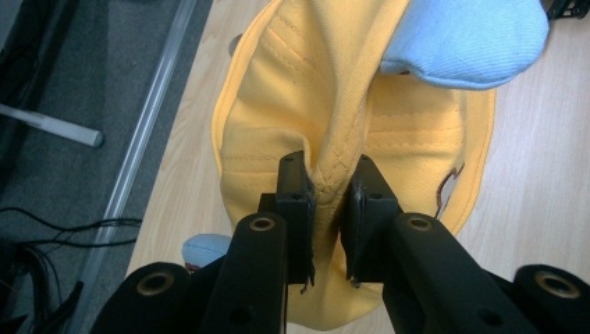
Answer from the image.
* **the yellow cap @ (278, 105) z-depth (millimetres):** 125
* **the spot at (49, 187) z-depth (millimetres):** 1392
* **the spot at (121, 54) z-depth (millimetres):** 1432
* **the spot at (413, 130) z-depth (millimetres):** 113
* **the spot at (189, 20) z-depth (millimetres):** 1370
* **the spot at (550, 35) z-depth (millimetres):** 389
